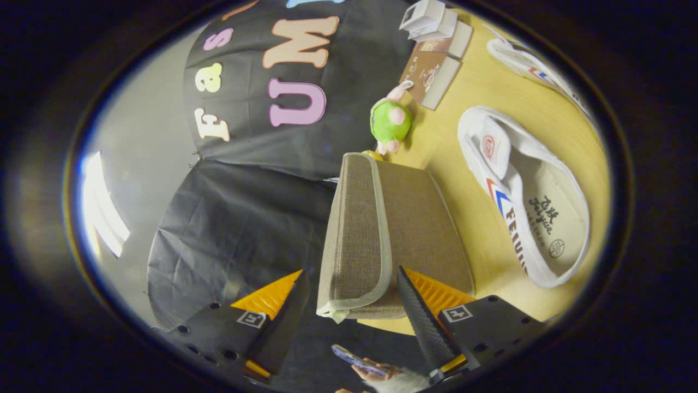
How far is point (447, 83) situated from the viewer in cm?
25.4

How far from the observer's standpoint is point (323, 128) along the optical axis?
2.945ft

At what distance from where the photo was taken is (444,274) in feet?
0.51

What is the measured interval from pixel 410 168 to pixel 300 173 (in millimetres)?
1013

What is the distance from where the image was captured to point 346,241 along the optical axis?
0.518ft

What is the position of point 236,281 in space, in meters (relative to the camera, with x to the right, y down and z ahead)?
(-0.548, 0.422, 0.636)

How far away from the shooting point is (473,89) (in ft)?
0.64

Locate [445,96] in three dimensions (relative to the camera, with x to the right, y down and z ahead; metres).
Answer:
(0.202, -0.267, 0.287)

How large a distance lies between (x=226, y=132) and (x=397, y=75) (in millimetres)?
1141

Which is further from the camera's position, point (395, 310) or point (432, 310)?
point (395, 310)

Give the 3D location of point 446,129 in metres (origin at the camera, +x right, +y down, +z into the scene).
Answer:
(0.180, -0.163, 0.286)

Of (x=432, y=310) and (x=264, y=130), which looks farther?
(x=264, y=130)

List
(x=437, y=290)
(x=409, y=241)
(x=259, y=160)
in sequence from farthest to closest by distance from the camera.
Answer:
(x=259, y=160)
(x=409, y=241)
(x=437, y=290)

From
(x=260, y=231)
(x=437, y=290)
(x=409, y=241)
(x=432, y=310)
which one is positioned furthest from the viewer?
(x=260, y=231)

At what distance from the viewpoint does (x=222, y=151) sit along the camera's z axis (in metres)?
1.07

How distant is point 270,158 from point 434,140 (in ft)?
3.60

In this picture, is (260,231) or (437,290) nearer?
(437,290)

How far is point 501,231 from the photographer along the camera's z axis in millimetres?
145

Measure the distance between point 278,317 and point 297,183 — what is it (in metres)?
1.12

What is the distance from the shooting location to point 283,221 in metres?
0.92

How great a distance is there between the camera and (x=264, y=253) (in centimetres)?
76.8

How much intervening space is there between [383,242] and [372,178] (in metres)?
0.11

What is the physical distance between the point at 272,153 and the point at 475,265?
4.025ft
